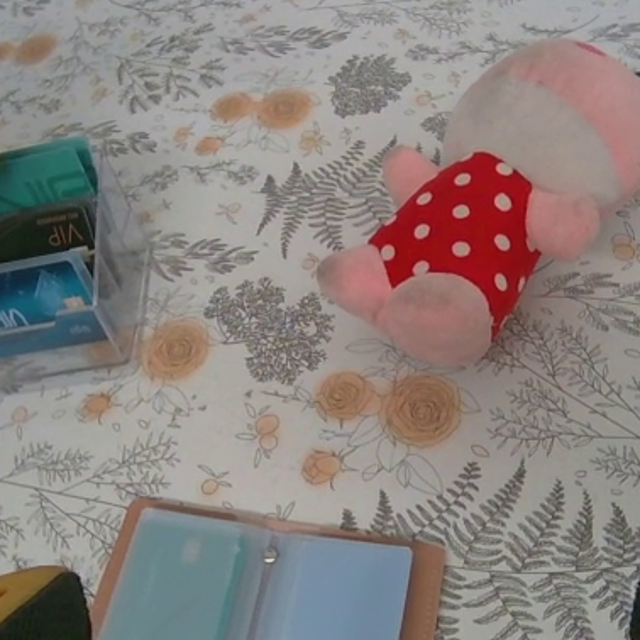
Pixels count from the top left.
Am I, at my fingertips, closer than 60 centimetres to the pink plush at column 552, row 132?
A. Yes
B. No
A
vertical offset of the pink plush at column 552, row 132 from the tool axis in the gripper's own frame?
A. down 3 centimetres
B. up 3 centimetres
B
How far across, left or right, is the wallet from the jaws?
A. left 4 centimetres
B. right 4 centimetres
A
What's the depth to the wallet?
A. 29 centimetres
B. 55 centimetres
A
